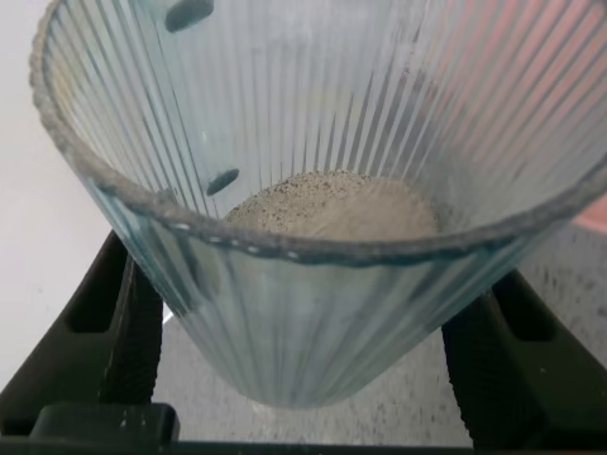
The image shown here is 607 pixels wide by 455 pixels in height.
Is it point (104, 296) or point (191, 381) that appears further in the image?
point (191, 381)

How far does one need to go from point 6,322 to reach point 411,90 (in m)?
0.418

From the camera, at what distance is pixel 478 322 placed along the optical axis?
0.293ft

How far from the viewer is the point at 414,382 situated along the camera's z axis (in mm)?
260

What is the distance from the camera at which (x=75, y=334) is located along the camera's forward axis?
72 mm

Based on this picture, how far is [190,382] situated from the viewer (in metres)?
0.414

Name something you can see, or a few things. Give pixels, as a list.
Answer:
- powder [334,206]

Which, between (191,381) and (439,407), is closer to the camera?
(439,407)

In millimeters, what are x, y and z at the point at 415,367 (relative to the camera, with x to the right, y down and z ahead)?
(68, 87, 261)

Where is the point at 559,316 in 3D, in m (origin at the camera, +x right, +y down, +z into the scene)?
(0.127, 0.045, 0.217)

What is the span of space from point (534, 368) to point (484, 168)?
4.9 centimetres

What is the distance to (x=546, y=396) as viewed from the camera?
72 mm

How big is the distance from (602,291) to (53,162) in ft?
1.051

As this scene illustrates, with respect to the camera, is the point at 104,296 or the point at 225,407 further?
the point at 225,407

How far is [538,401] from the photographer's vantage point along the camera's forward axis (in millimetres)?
71

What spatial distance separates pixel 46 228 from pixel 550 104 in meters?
0.326

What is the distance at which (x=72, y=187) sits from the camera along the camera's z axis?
0.276 meters

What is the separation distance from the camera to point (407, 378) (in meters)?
0.263
